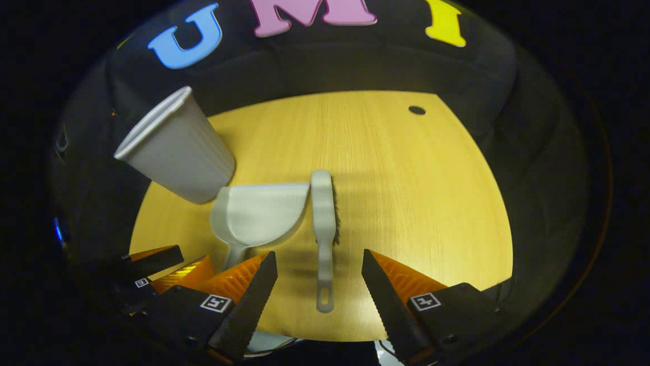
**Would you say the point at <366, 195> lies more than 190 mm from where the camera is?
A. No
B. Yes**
B. Yes

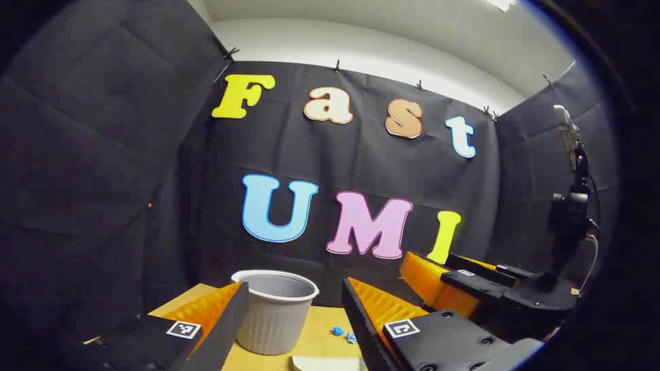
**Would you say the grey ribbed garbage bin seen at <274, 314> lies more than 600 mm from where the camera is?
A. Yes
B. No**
B. No

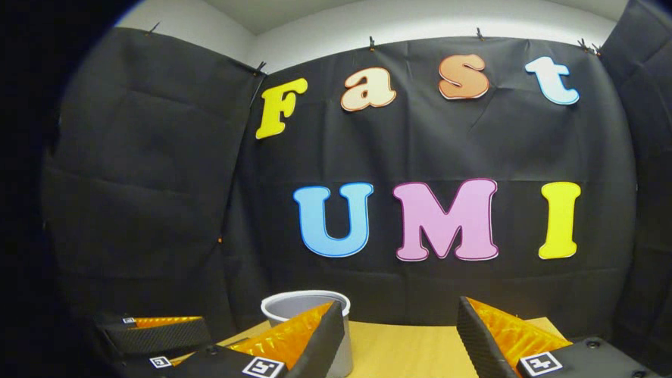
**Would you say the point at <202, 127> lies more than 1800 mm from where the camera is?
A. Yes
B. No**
B. No

